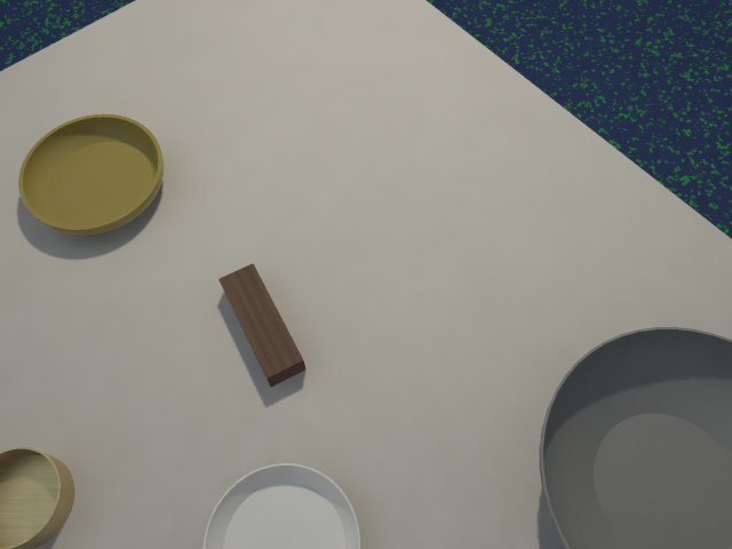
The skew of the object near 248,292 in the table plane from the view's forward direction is 28°.
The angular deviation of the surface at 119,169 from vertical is 90°.
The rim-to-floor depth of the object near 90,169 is 0.017 m.
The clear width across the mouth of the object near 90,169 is 0.093 m.
